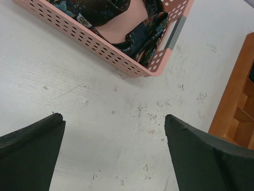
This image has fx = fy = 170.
Ignoring left-right and up-down, how far ahead of the fingers along the approach axis is the pink basket at <83, 35>, in metres? Answer in a sentence.
Answer:
Measured along the approach axis, the fingertips are short of the pink basket at <83, 35> by 0.183m.
For the pink basket at <83, 35>, what's the left/right correction for the gripper, in metres? Answer in a sentence.
Answer:
For the fingers to line up with the pink basket at <83, 35>, the hand should shift 0.058m left.
